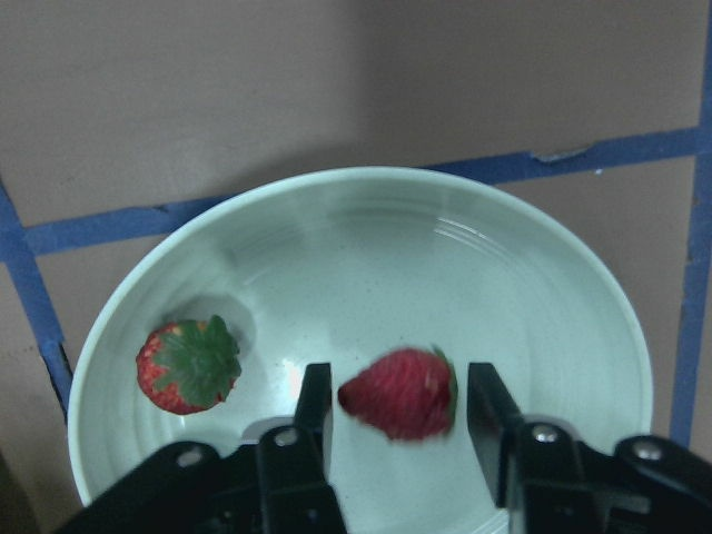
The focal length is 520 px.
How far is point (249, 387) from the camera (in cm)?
18.6
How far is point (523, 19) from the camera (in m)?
0.158
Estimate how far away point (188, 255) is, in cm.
15.5
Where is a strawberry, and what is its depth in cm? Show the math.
Position in the image: (186, 361)
Endpoints: (138, 373), (236, 360)
Apparent size = √((236 − 138)² + (373 − 360)²) = 99 px
Actual size ≈ 2.9 cm
Distance = focal length × actual size / apparent size = 520 × 2.9 / 99 = 15.2 cm
